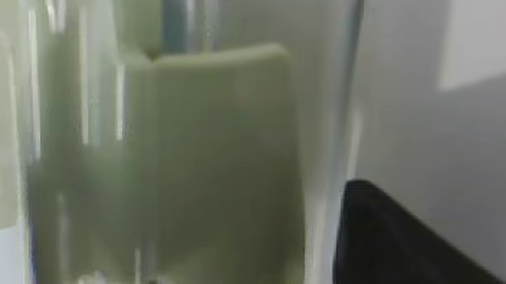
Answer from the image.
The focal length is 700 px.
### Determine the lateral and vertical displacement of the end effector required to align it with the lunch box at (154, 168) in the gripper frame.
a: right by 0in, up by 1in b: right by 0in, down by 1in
a

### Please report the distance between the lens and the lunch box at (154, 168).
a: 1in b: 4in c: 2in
b

